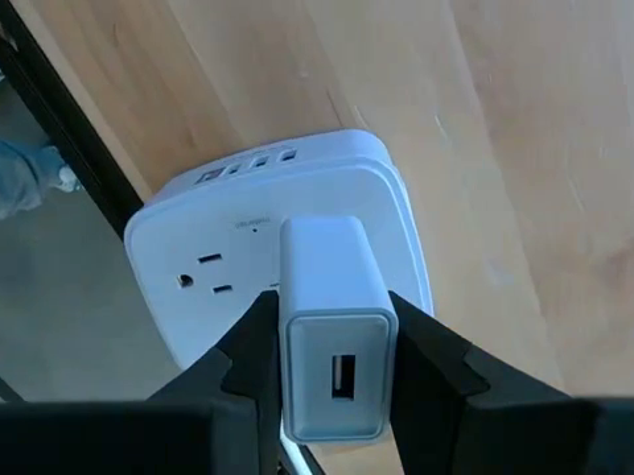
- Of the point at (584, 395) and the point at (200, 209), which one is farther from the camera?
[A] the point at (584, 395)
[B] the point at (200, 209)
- [A] the point at (584, 395)
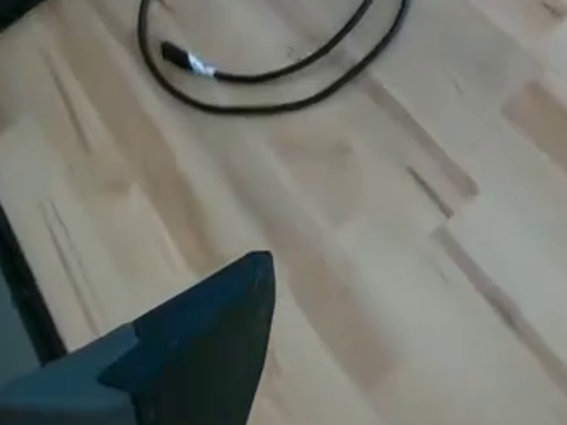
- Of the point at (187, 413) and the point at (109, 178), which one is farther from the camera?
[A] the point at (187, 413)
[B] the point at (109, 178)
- [B] the point at (109, 178)
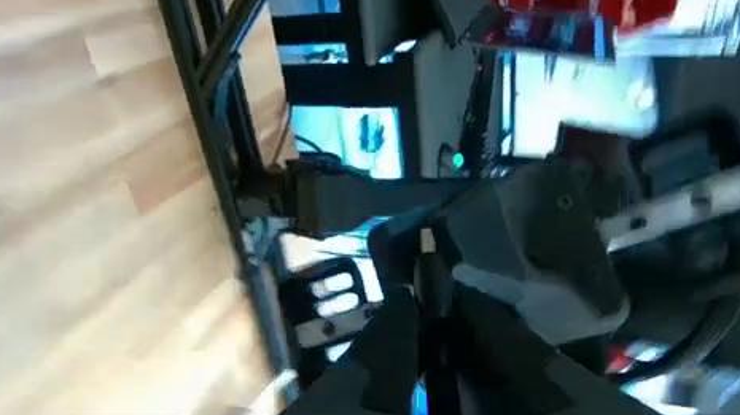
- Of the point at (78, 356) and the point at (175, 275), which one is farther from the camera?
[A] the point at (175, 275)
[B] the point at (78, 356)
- [A] the point at (175, 275)
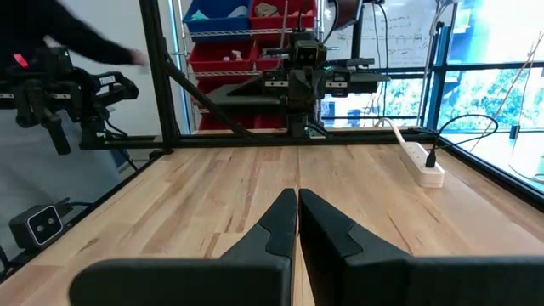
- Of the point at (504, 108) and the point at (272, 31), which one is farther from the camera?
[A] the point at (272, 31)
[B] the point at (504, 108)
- [B] the point at (504, 108)
